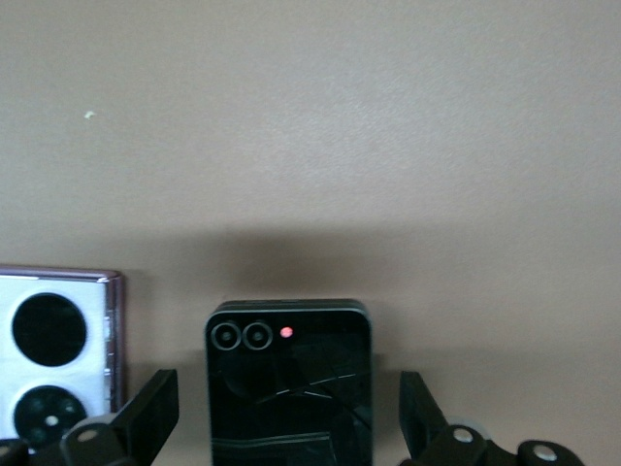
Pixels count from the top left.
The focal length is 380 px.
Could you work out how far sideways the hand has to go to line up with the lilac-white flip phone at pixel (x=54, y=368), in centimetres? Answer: 10.0 centimetres left
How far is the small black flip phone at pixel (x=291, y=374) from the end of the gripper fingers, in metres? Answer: 0.005 metres
